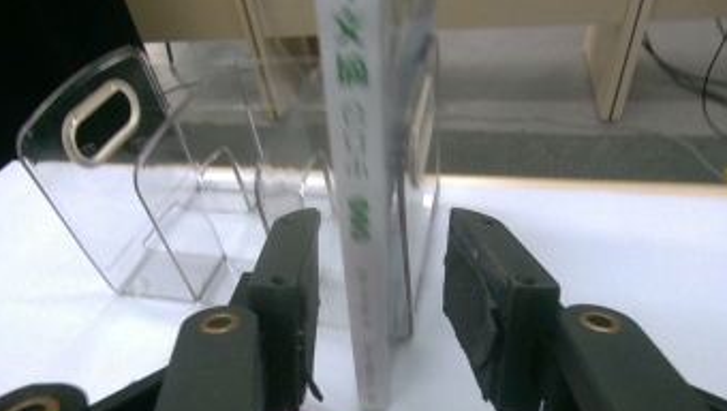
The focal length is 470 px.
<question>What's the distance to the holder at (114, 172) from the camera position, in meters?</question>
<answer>Somewhere near 0.35m.</answer>
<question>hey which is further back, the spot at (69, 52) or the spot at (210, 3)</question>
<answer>The spot at (210, 3).</answer>
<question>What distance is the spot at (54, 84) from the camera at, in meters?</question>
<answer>1.41m from the camera.</answer>
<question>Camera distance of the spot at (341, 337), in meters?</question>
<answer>The camera is 0.31m from the spot at (341, 337).</answer>
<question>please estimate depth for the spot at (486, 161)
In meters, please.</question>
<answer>That's 1.50m.</answer>
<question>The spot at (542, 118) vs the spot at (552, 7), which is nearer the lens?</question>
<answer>Looks like the spot at (552, 7).</answer>
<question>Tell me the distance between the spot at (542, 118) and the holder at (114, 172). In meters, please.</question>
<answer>I get 1.55m.</answer>
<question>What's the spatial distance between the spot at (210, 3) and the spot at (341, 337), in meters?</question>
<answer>Looks like 1.58m.</answer>
